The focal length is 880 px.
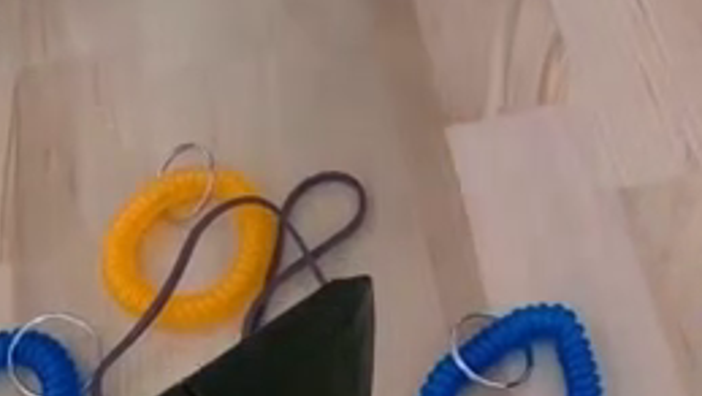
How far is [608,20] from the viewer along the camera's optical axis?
289 mm

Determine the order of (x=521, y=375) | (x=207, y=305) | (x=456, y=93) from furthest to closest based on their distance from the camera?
1. (x=456, y=93)
2. (x=207, y=305)
3. (x=521, y=375)

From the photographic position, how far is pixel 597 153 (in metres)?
0.268

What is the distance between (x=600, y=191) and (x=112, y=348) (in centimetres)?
15.1

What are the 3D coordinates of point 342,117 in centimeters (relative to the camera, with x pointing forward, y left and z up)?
(28.8, 0.2, 2.6)

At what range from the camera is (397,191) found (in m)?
0.273

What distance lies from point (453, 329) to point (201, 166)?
98mm

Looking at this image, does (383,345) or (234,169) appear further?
(234,169)

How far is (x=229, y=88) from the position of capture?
301 millimetres

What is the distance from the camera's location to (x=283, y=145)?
11.32 inches

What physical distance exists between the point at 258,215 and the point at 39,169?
77 millimetres

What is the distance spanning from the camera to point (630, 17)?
0.288 meters

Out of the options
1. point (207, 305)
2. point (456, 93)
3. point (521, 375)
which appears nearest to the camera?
point (521, 375)

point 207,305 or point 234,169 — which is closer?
point 207,305

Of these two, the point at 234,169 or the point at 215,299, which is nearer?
the point at 215,299

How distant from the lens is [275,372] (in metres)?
0.079

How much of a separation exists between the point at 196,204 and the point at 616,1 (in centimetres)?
15.6

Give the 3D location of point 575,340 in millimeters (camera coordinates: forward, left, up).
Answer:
(237, -62, -39)

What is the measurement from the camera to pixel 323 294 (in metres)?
0.101

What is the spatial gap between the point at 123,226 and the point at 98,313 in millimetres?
27

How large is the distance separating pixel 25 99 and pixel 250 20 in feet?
0.261

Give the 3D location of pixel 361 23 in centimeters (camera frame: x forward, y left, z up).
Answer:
(30.4, -0.4, 6.1)

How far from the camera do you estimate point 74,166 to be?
296mm
